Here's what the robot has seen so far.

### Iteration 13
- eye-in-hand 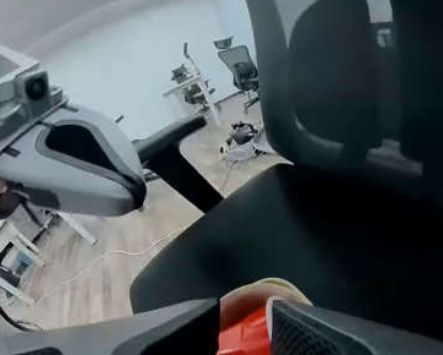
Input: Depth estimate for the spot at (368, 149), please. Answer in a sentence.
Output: From where the picture was taken, the spot at (368, 149) is about 0.7 feet away.
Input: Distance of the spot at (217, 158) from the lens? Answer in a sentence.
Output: Measured from the camera, the spot at (217, 158) is 6.2 feet away.
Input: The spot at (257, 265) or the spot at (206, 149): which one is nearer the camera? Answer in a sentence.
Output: In the comparison between the spot at (257, 265) and the spot at (206, 149), the closer to the camera is the spot at (257, 265).

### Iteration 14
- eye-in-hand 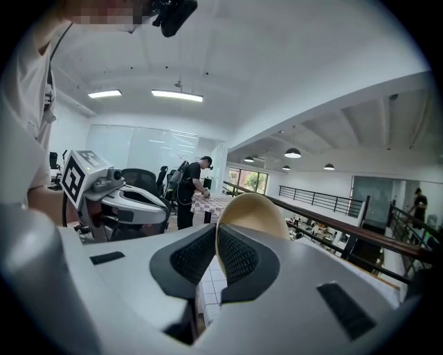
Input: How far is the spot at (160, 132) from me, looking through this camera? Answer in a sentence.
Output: The distance between the lens and the spot at (160, 132) is 9.4 feet.
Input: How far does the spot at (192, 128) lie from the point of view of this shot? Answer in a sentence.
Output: The z-distance from the camera to the spot at (192, 128) is 10.2 feet.
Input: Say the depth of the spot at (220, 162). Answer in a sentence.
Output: The spot at (220, 162) appears at a camera distance of 11.3 feet.
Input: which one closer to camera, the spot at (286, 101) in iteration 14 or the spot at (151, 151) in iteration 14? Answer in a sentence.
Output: Between the spot at (286, 101) in iteration 14 and the spot at (151, 151) in iteration 14, the one more in the foreground is the spot at (286, 101) in iteration 14.
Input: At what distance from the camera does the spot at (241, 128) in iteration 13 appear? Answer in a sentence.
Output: Seen from the camera, the spot at (241, 128) in iteration 13 lies at a depth of 5.0 feet.
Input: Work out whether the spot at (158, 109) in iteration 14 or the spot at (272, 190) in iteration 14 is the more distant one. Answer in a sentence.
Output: When the spot at (158, 109) in iteration 14 and the spot at (272, 190) in iteration 14 are compared by camera distance, the farther is the spot at (272, 190) in iteration 14.
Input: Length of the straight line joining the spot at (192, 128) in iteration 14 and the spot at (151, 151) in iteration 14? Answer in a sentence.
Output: The real-world distance between the spot at (192, 128) in iteration 14 and the spot at (151, 151) in iteration 14 is approximately 4.7 feet.
